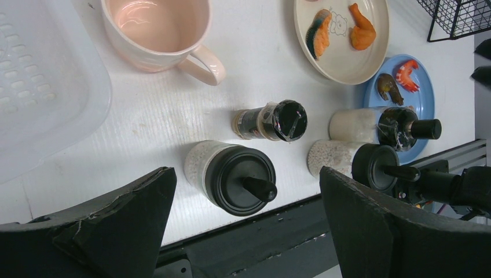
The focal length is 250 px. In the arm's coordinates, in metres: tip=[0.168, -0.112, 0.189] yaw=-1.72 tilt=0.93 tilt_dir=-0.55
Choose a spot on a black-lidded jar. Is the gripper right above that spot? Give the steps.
Black-lidded jar: pixel (229, 169)
Going straight down, the gripper lands at: (180, 150)
Offset right in the image: about 0.015 m
Offset up in the image: about -0.009 m
Image right, in the arm's axes = (cos(yaw), sin(yaw)) = (cos(-1.72), sin(-1.72)) = (-0.149, -0.989)
Image up, in the arm's axes = (-sin(yaw), cos(yaw)) = (0.989, -0.149)
Move = offset right * image right + offset up * image up = 0.015 * (-0.149, -0.989) + (-0.009) * (0.989, -0.149) = (-0.011, -0.013) m
New position = tip + move = (0.168, -0.112) + (-0.011, -0.013) = (0.157, -0.125) m
Distance to move = sqrt((-0.011)^2 + (-0.013)^2) = 0.017 m
Lined up (within 0.02 m)? 0.017 < 0.02, so yes
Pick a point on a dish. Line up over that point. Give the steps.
Dish: pixel (348, 66)
Going straight down, the gripper lands at: (180, 150)
Offset right in the image: about 0.275 m
Offset up in the image: about 0.131 m
Image right, in the arm's axes = (cos(yaw), sin(yaw)) = (cos(-1.72), sin(-1.72)) = (-0.149, -0.989)
Image up, in the arm's axes = (-sin(yaw), cos(yaw)) = (0.989, -0.149)
Move = offset right * image right + offset up * image up = 0.275 * (-0.149, -0.989) + 0.131 * (0.989, -0.149) = (0.089, -0.291) m
New position = tip + move = (0.168, -0.112) + (0.089, -0.291) = (0.257, -0.403) m
Distance to move = sqrt(0.089^2 + (-0.291)^2) = 0.304 m
Lined up to begin with (within 0.02 m)? 0.304 >= 0.02, so no
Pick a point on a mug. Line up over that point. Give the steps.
Mug: pixel (157, 29)
Going straight down, the gripper lands at: (180, 150)
Offset right in the image: about -0.027 m
Offset up in the image: about 0.137 m
Image right, in the arm's axes = (cos(yaw), sin(yaw)) = (cos(-1.72), sin(-1.72)) = (-0.149, -0.989)
Image up, in the arm's axes = (-sin(yaw), cos(yaw)) = (0.989, -0.149)
Move = offset right * image right + offset up * image up = -0.027 * (-0.149, -0.989) + 0.137 * (0.989, -0.149) = (0.140, 0.006) m
New position = tip + move = (0.168, -0.112) + (0.140, 0.006) = (0.308, -0.106) m
Distance to move = sqrt(0.140^2 + 0.006^2) = 0.140 m
Lined up to begin with (within 0.02 m)? 0.140 >= 0.02, so no
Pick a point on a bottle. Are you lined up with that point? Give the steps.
Bottle: pixel (384, 125)
Going straight down, the gripper lands at: (180, 150)
Offset right in the image: about 0.243 m
Offset up in the image: about 0.030 m
Image right, in the arm's axes = (cos(yaw), sin(yaw)) = (cos(-1.72), sin(-1.72)) = (-0.149, -0.989)
Image up, in the arm's axes = (-sin(yaw), cos(yaw)) = (0.989, -0.149)
Move = offset right * image right + offset up * image up = 0.243 * (-0.149, -0.989) + 0.030 * (0.989, -0.149) = (-0.007, -0.245) m
New position = tip + move = (0.168, -0.112) + (-0.007, -0.245) = (0.161, -0.357) m
Distance to move = sqrt((-0.007)^2 + (-0.245)^2) = 0.245 m
Lined up (within 0.02 m)? 0.245 >= 0.02, so no
